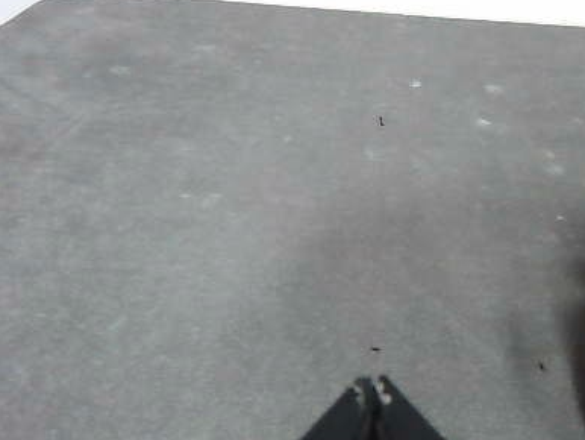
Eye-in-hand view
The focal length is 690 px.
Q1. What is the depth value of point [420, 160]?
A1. The camera is 45.7 cm from point [420, 160].

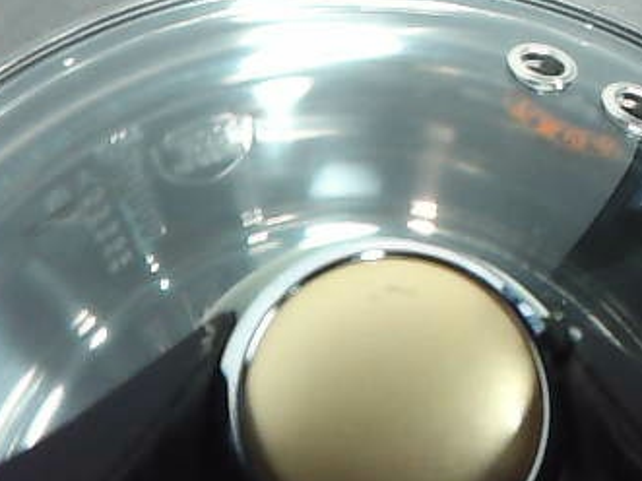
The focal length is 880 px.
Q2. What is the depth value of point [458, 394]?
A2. The camera is 10.3 cm from point [458, 394].

